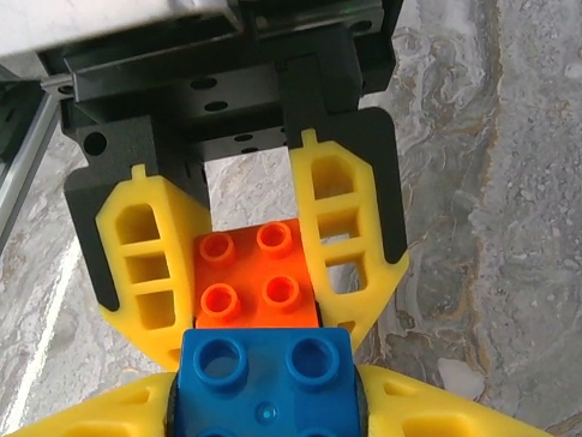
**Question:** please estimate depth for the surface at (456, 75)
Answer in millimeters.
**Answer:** roughly 281 millimeters

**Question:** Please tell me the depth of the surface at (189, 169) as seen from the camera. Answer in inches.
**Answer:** roughly 5.8 inches

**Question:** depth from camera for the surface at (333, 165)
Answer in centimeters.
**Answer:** roughly 11.8 centimeters

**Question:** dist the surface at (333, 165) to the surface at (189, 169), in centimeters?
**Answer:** roughly 5.2 centimeters

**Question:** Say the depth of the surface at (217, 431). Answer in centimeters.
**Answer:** roughly 6.9 centimeters

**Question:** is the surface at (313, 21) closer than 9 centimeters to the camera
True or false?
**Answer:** false

